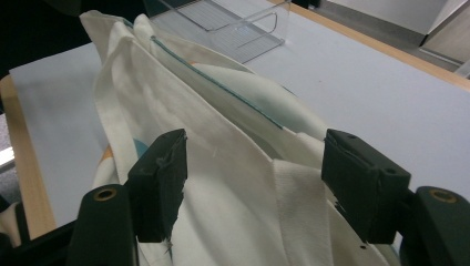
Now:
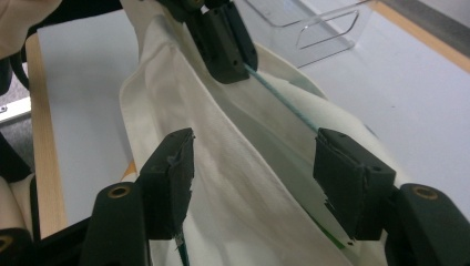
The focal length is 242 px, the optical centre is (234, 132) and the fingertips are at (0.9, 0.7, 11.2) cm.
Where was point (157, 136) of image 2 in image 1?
[128, 123]
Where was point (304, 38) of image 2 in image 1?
[237, 38]
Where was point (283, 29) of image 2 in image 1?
[216, 32]
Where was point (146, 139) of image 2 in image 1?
[118, 125]
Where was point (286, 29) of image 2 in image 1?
[219, 32]
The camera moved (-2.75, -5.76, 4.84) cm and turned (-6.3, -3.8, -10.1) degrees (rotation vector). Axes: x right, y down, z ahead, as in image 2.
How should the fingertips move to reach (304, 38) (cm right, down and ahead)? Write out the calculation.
Same point in image 1: (237, 38)
Lens distortion: small
With the camera's turn undone = (237, 38) rotated by (6.3, 3.8, 10.1) degrees = (273, 9)
Shift in x = 273 - 304 = -31 px
Pixels from centre = 273 - 234 = 39 px
Depth = (focal length × move right - pixels from centre × move ahead) / shift = (242 × (-2.75) - 39 × 4.84) / (-31) = (-665.5 - 188.76) / (-31) = -854.26 / (-31) = 27.6 cm
Right of the camera ≈ 8.0 cm
Down from the camera ≈ -10.9 cm
Offset = (right, down, depth) - fingertips = (8.0, -10.9, 27.6) - (0.9, 0.7, 11.2) = (7.1, -11.6, 16.4) cm
Is that point where the fingertips would close? no
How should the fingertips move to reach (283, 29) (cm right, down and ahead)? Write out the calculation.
Same point in image 1: (216, 32)
Lens distortion: small
With the camera's turn undone = (216, 32) rotated by (6.3, 3.8, 10.1) degrees = (253, -1)
Shift in x = 253 - 283 = -30 px
Pixels from centre = 253 - 234 = 19 px
Depth = (focal length × move right - pixels from centre × move ahead) / shift = (242 × (-2.75) - 19 × 4.84) / (-30) = (-665.5 - 91.96) / (-30) = -757.46 / (-30) = 25.2 cm
Right of the camera = (x - centre x) × depth / focal length = (283 - 234) × 25.2 / 242 = 5.1 cm
Down from the camera = (y - centre y) × depth / focal length = (29 - 132) × 25.2 / 242 = -10.7 cm
Offset = (right, down, depth) - fingertips = (5.1, -10.7, 25.2) - (0.9, 0.7, 11.2) = (4.2, -11.4, 14.0) cm
Is that point where the fingertips would close? no
